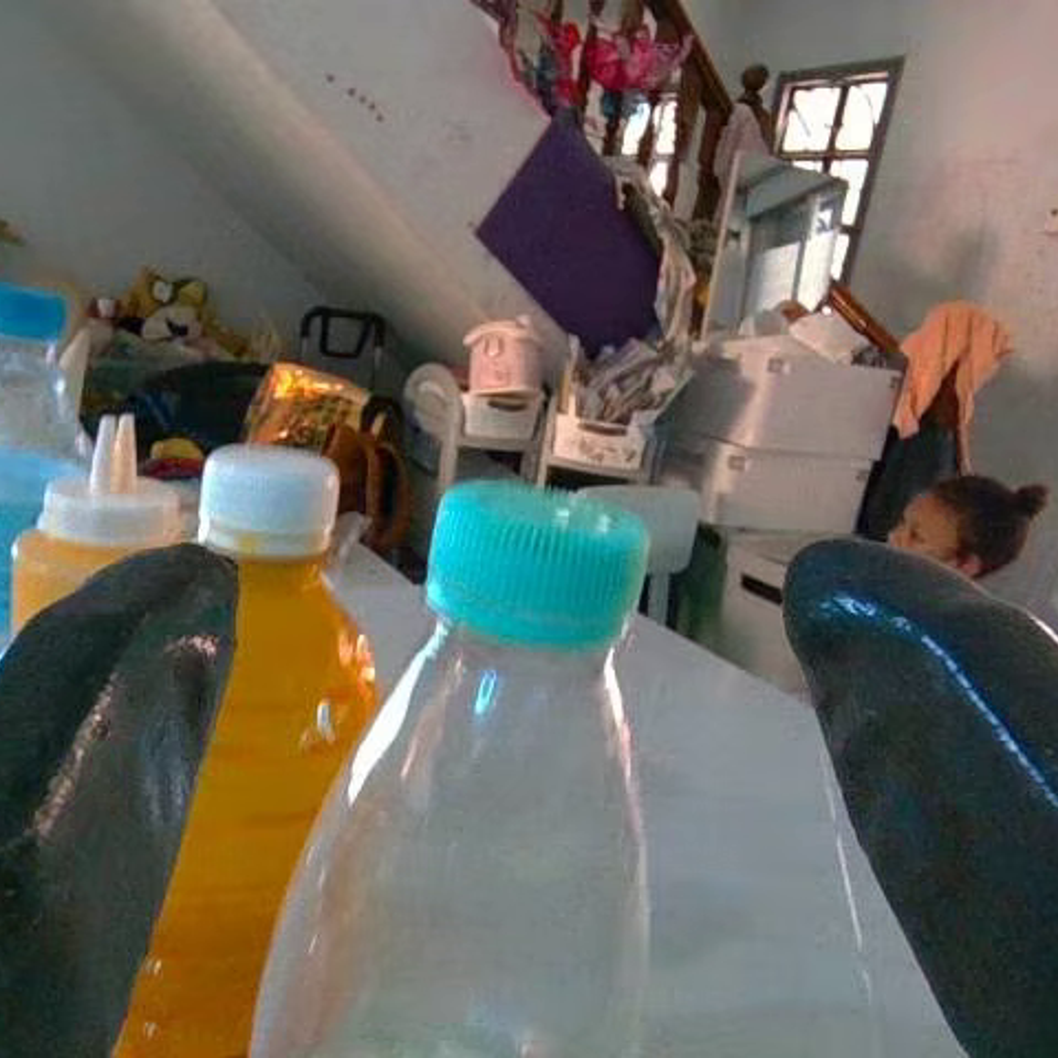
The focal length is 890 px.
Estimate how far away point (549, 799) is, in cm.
11.8
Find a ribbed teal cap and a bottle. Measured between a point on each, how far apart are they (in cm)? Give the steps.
Ribbed teal cap: pixel (534, 567), depth: about 11.6 cm
Bottle: pixel (466, 920), depth: about 11.6 cm
Difference across the image: about 4.7 cm
Depth difference = 11.6 - 11.6 = 0.0 cm
Total distance = sqrt(difference across the image^2 + depth difference^2) = sqrt(4.7^2 + 0.0^2) = 4.7 cm
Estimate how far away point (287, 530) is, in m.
0.184
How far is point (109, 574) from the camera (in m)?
0.083
